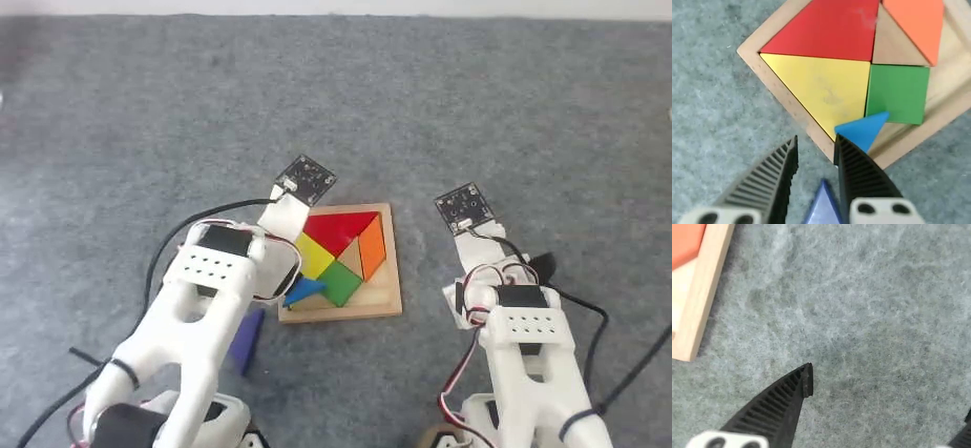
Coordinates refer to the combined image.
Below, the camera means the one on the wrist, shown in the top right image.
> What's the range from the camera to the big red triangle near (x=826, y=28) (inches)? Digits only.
5.0
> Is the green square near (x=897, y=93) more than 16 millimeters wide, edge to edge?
Yes.
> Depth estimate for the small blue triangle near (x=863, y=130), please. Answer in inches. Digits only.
5.2
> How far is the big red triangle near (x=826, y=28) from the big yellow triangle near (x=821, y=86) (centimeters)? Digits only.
3.5
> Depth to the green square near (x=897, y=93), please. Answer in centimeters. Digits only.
13.1
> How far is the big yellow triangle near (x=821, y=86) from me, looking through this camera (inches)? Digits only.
5.3
